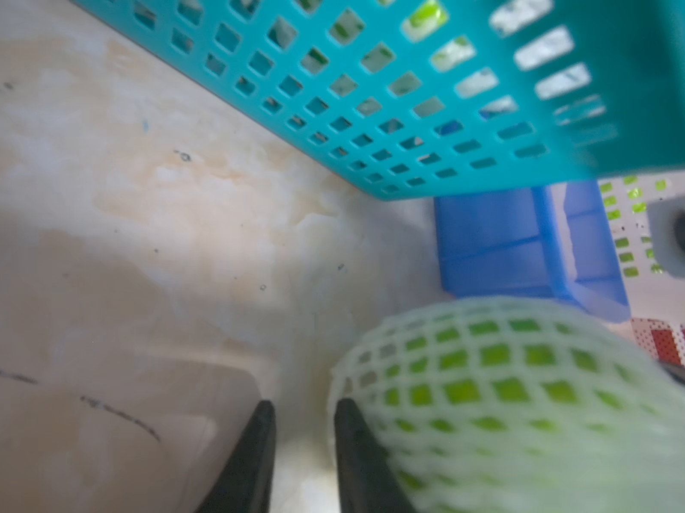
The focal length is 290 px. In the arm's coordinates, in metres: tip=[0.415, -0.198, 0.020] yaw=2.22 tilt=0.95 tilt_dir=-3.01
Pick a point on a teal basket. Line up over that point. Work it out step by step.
Teal basket: pixel (445, 97)
Going straight down, the gripper lands at: (288, 411)
Error right in the image ~ 0.009 m
Error up in the image ~ 0.082 m
Image right, in the arm's axes = (cos(yaw), sin(yaw)) = (cos(2.22), sin(2.22)) = (-0.605, 0.797)
Image up, in the arm's axes = (-sin(yaw), cos(yaw)) = (-0.797, -0.605)
Move = error right * image right + error up * image up = 0.009 * (-0.605, 0.797) + 0.082 * (-0.797, -0.605) = (-0.071, -0.042) m
Goal = tip + move = (0.415, -0.198) + (-0.071, -0.042) = (0.344, -0.240) m
Distance to move = sqrt((-0.071)**2 + (-0.042)**2) = 0.082 m
Lined up before the move (within 0.02 m)? 0.082 >= 0.02, so no
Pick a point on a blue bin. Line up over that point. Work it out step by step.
Blue bin: pixel (499, 241)
Going straight down, the gripper lands at: (288, 411)
Error right in the image ~ 0.106 m
Error up in the image ~ 0.070 m
Image right, in the arm's axes = (cos(yaw), sin(yaw)) = (cos(2.22), sin(2.22)) = (-0.605, 0.797)
Image up, in the arm's axes = (-sin(yaw), cos(yaw)) = (-0.797, -0.605)
Move = error right * image right + error up * image up = 0.106 * (-0.605, 0.797) + 0.070 * (-0.797, -0.605) = (-0.120, 0.042) m
Goal = tip + move = (0.415, -0.198) + (-0.120, 0.042) = (0.295, -0.156) m
Distance to move = sqrt((-0.120)**2 + 0.042**2) = 0.127 m
Lined up before the move (within 0.02 m)? 0.127 >= 0.02, so no
